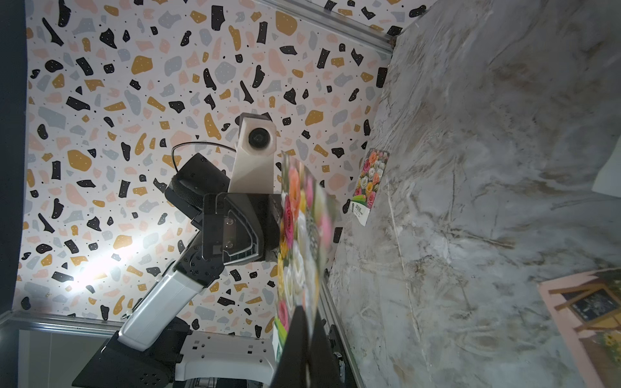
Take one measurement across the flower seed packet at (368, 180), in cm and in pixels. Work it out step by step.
True size ≈ 17.0 cm
Edges: (357, 217), (379, 150)
Apparent size = √((379 − 357)² + (217 − 150)²) = 71 px
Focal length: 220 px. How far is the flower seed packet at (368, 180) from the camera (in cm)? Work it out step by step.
Distance from the camera = focal length × true size / apparent size = 220 × 17.0 / 71 = 52.7 cm
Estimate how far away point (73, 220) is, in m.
0.66
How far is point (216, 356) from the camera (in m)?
0.41
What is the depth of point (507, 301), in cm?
21.7
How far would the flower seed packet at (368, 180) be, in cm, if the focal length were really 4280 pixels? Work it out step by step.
Distance from the camera = focal length × true size / apparent size = 4280 × 17.0 / 71 = 1024.8 cm
